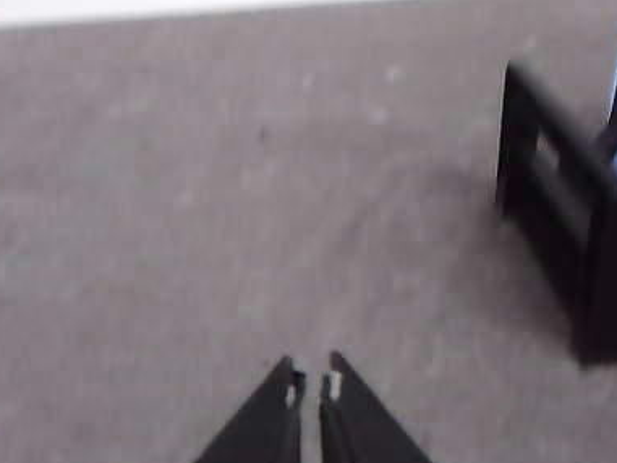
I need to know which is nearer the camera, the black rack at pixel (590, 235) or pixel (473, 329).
The black rack at pixel (590, 235)

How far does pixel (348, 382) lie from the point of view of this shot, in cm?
Approx. 11.1 centimetres

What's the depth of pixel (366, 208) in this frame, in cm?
Approx. 39.2 centimetres

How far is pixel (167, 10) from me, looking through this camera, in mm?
Approx. 708 millimetres

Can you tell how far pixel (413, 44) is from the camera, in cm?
Approx. 59.1 centimetres

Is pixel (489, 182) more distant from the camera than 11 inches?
Yes

